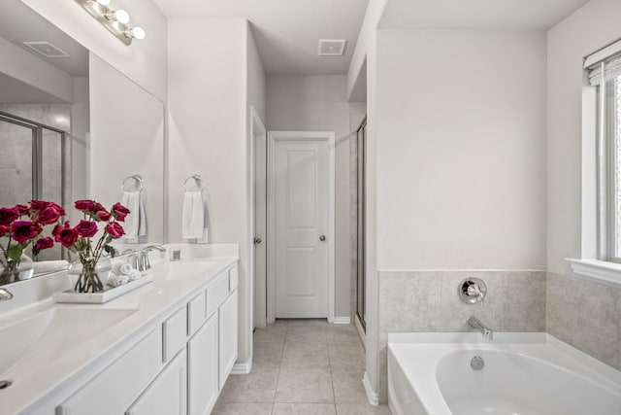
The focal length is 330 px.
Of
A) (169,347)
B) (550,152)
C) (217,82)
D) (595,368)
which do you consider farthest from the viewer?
(217,82)

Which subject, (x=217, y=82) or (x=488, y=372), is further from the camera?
(x=217, y=82)

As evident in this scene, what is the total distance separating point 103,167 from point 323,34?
1.93 metres

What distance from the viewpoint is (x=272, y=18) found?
8.13ft

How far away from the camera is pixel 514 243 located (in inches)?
79.7

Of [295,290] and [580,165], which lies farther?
[295,290]

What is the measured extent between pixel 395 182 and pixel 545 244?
0.99 meters

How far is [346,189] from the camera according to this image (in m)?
3.49

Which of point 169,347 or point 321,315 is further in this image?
point 321,315

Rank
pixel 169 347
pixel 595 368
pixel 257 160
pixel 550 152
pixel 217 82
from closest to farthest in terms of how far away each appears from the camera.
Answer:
1. pixel 169 347
2. pixel 595 368
3. pixel 550 152
4. pixel 217 82
5. pixel 257 160

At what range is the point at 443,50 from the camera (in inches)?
79.0

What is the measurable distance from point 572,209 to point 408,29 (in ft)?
4.54

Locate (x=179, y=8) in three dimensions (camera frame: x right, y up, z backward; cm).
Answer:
(-91, 139, -232)

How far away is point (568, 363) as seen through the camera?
1759mm

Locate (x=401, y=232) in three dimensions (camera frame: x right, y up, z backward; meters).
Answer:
(0.55, -0.15, -2.01)

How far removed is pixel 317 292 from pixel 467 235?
6.27ft

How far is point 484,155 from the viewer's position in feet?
6.60

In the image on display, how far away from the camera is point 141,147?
82.4 inches

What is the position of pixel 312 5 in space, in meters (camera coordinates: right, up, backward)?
(0.02, 1.40, -2.32)

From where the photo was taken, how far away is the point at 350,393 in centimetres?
220

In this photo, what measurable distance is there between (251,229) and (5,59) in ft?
5.57

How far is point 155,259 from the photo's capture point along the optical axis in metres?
2.25

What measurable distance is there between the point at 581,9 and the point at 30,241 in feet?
9.27
